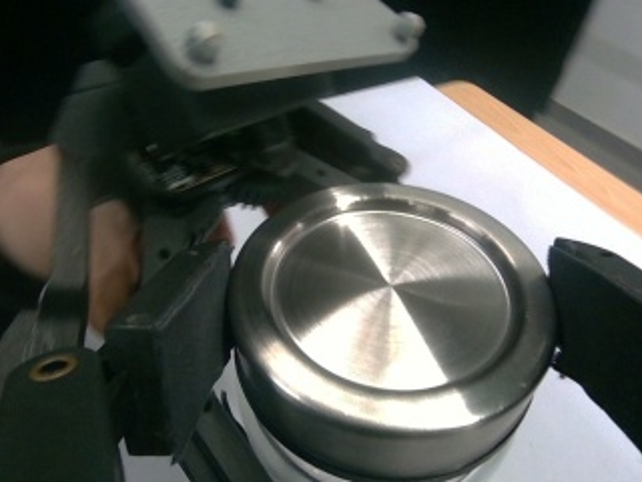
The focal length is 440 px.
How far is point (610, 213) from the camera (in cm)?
47.6
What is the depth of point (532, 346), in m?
0.085
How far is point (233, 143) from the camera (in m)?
0.156
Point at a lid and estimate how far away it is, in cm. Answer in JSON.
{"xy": [390, 300], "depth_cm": 9.0}
